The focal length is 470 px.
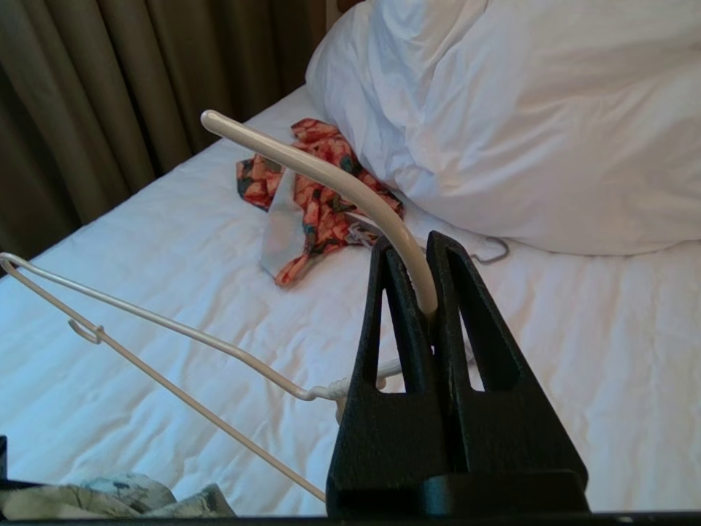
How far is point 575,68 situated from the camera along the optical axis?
724mm

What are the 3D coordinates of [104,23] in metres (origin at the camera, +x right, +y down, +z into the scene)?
(-0.726, -0.708, 1.429)

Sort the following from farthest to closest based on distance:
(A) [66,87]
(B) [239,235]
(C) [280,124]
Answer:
(A) [66,87] > (C) [280,124] > (B) [239,235]

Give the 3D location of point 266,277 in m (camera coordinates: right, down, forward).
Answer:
(-0.145, 0.025, 0.836)

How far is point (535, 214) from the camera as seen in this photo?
80.0 centimetres

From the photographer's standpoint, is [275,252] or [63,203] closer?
[275,252]

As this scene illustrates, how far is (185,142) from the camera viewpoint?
1722mm

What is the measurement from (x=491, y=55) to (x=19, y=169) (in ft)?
4.716

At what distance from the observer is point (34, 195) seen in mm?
1547

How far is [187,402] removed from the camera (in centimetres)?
66.3

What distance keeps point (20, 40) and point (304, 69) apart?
97.9 centimetres

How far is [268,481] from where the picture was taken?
1.918 feet

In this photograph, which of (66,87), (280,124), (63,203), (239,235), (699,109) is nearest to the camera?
(699,109)

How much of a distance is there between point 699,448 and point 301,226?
2.301ft

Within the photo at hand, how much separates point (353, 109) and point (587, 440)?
76.1cm

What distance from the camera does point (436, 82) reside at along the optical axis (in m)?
0.838

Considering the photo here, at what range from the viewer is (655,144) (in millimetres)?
728

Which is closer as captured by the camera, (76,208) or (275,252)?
(275,252)

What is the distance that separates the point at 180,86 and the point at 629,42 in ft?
4.670

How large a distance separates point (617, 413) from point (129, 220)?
93.0cm

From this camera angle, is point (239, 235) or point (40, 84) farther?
point (40, 84)

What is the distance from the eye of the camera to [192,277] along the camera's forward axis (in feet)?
2.769

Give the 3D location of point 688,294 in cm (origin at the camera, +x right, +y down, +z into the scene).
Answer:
(57.8, 5.4, 75.2)
